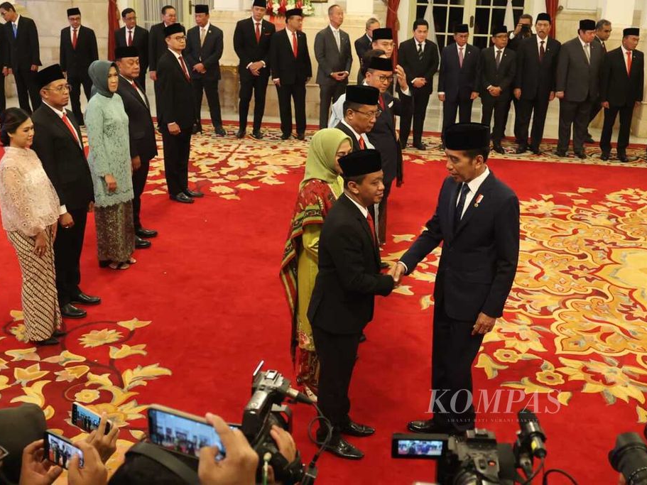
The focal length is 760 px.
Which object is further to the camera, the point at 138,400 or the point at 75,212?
the point at 75,212

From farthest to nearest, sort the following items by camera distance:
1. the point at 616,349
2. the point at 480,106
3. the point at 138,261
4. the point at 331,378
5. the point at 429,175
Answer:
the point at 480,106 → the point at 429,175 → the point at 138,261 → the point at 616,349 → the point at 331,378

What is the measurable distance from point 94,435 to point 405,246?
4471 mm

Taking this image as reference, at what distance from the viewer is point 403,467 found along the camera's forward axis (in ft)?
11.5

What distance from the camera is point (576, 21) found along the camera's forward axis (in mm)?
11534

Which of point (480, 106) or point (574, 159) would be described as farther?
point (480, 106)

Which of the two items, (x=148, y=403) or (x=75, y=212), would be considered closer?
(x=148, y=403)

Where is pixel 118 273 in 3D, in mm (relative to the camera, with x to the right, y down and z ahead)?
(-1510, 225, 5583)

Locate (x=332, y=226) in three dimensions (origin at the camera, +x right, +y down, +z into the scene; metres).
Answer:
(0.04, -0.07, 3.25)

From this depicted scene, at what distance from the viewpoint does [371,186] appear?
328 cm

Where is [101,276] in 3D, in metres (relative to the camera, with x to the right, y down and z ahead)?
(-1.62, 0.25, 5.51)

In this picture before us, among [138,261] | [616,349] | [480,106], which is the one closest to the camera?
[616,349]

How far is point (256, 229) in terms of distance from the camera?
21.6 ft

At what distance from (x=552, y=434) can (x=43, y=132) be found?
10.9ft

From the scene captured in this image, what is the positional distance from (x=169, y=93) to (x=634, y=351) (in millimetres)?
4458

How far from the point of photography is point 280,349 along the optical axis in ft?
14.9

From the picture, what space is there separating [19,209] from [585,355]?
339 cm

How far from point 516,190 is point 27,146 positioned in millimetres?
5250

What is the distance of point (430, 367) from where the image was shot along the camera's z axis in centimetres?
443

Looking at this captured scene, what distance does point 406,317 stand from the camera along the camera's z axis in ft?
16.5

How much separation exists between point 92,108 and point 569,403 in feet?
11.8

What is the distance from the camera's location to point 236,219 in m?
6.82

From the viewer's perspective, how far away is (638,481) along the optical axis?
6.58 ft
